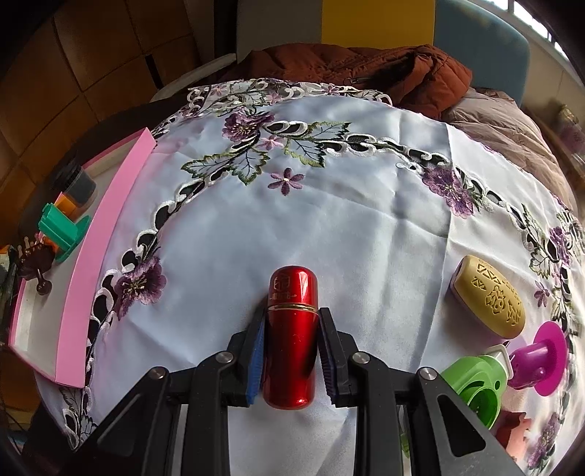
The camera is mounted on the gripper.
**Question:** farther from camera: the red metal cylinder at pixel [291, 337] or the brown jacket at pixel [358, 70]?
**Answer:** the brown jacket

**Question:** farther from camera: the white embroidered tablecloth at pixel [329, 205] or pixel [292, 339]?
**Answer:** the white embroidered tablecloth at pixel [329, 205]

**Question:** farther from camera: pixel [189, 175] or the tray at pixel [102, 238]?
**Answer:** pixel [189, 175]

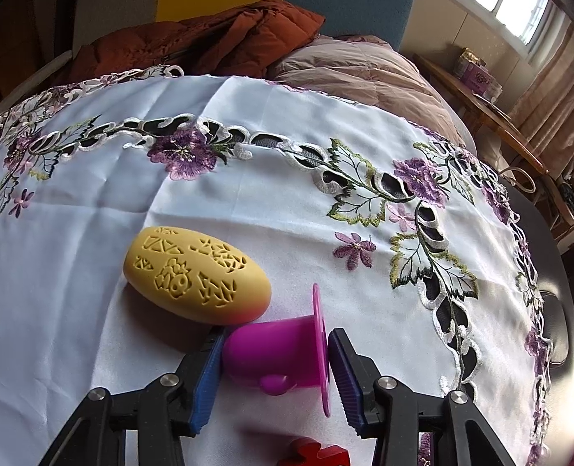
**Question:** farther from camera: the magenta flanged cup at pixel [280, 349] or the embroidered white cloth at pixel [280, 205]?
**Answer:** the embroidered white cloth

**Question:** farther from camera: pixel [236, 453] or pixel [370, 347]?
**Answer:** pixel [370, 347]

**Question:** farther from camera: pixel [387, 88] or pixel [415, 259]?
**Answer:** pixel [387, 88]

